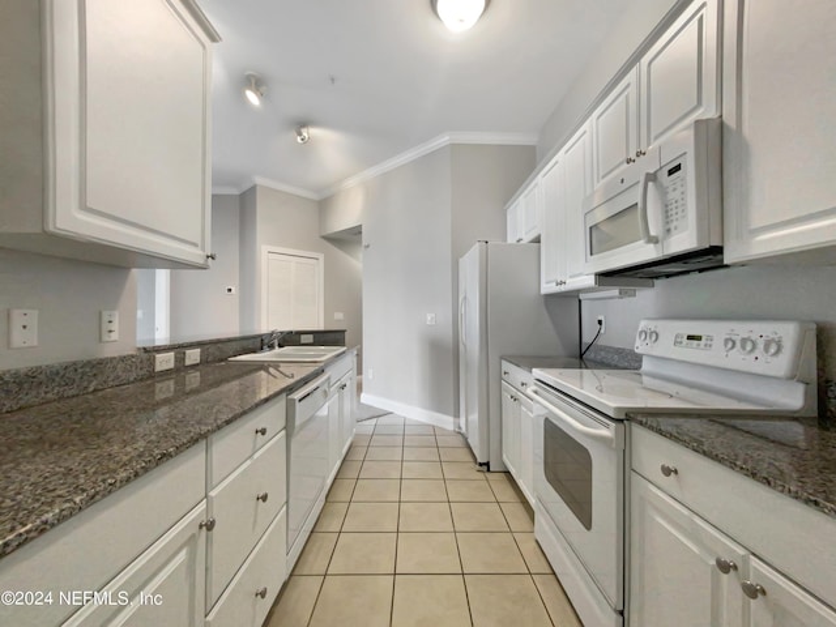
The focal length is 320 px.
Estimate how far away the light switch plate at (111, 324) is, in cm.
124.0
